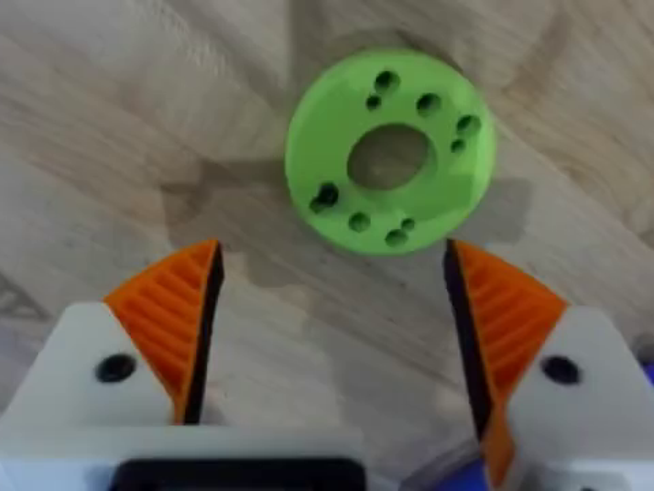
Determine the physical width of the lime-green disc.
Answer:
Best guess: 8.6 centimeters.
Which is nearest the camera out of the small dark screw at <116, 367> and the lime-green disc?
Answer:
Should be the small dark screw.
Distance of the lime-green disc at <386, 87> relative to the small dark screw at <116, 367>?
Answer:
My estimate is 13.8 centimeters.
